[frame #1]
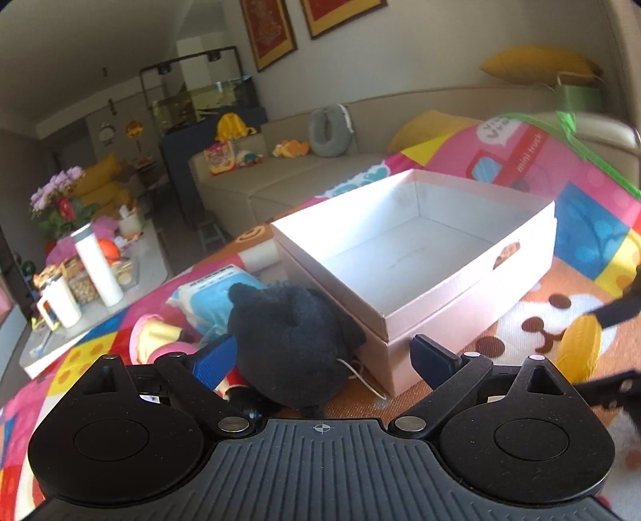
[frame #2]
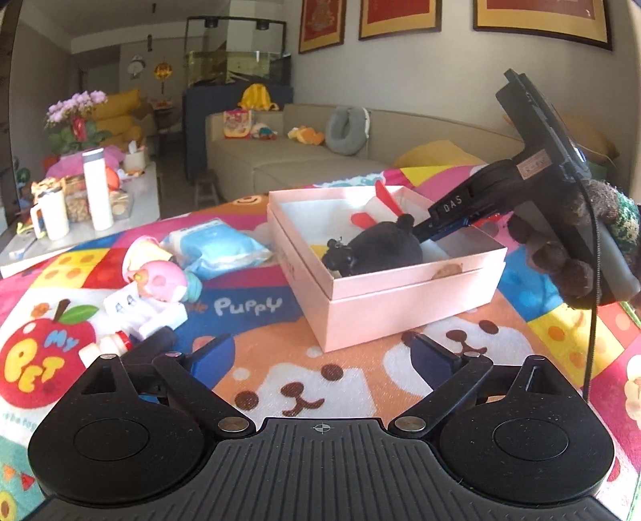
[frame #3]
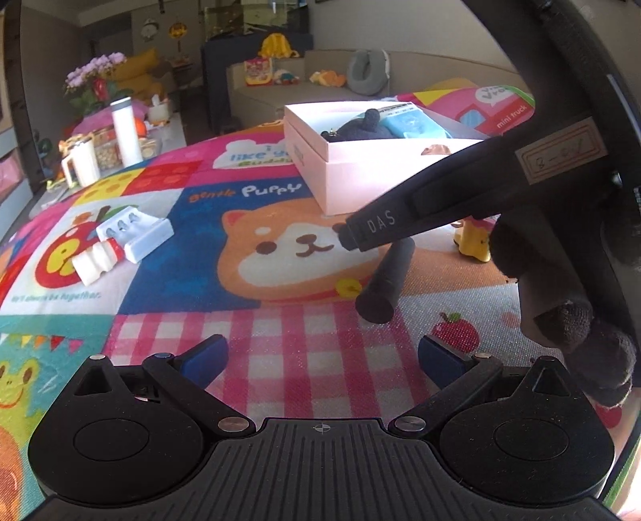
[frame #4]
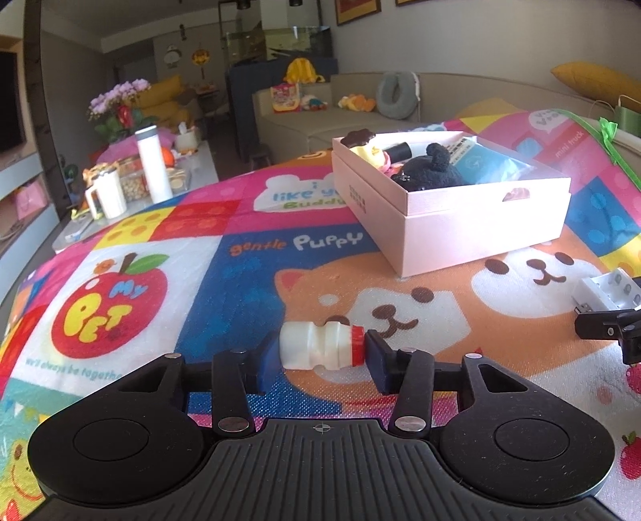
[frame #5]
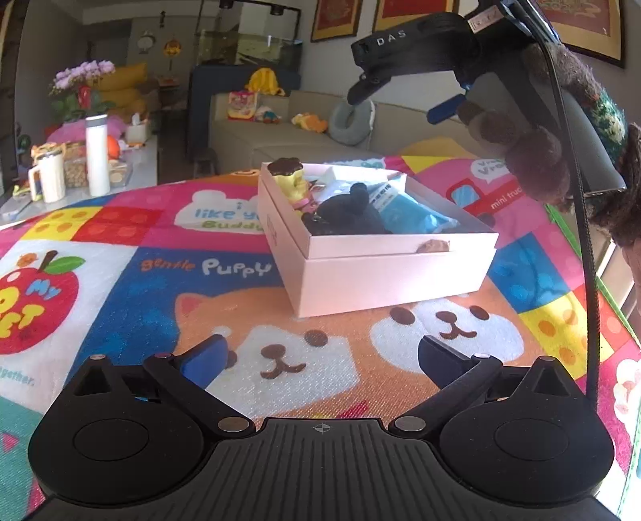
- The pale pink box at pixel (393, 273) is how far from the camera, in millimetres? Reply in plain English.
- Depth: 223 millimeters.
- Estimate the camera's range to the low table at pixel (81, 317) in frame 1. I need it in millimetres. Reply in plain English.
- Depth: 620 millimeters.
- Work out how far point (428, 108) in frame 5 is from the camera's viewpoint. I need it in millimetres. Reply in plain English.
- About 1345 millimeters.
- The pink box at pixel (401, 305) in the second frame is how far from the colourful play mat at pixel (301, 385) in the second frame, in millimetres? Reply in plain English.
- My estimate is 97 millimeters.
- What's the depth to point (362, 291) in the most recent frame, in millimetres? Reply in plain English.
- It's roughly 223 millimeters from the lens.
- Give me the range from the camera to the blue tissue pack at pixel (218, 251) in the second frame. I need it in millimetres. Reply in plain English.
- It's roughly 264 millimeters from the lens.
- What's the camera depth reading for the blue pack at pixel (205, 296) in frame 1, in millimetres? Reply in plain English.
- Roughly 236 millimeters from the viewpoint.
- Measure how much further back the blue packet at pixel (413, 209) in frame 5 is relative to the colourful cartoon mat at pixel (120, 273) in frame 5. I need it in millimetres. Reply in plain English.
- Just about 66 millimeters.
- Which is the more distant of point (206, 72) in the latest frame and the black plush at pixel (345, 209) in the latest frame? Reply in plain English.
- Point (206, 72) in the latest frame is deeper.
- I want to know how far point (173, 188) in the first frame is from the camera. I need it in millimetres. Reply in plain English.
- Close to 2312 millimeters.
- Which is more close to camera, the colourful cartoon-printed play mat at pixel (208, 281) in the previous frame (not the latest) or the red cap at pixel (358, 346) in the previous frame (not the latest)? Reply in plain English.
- Closer: the red cap
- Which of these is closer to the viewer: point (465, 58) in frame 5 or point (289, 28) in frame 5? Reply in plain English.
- Looks like point (465, 58) in frame 5.
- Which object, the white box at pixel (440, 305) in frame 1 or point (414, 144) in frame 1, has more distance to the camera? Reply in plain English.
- Point (414, 144) in frame 1, I'd say.
